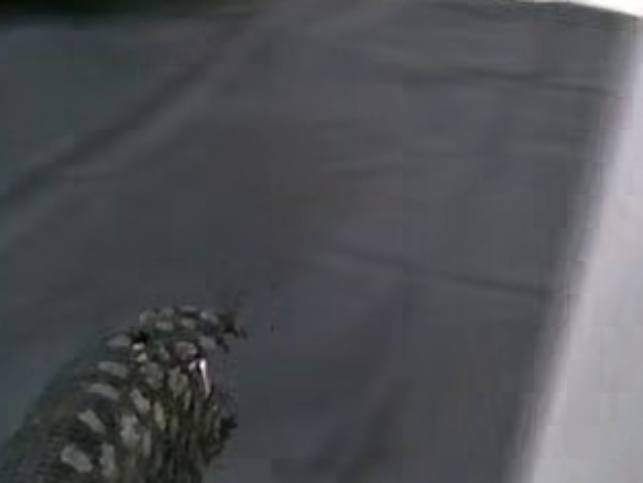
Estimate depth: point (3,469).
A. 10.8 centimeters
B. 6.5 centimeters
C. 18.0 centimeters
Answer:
B
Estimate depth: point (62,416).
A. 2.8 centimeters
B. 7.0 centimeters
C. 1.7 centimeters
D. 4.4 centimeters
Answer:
B
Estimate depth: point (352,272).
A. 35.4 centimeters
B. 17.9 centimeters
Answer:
A
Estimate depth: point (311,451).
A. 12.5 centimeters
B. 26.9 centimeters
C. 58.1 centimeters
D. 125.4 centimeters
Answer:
B
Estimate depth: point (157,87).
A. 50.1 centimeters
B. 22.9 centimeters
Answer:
A
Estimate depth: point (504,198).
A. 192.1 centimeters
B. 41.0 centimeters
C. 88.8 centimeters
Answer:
B
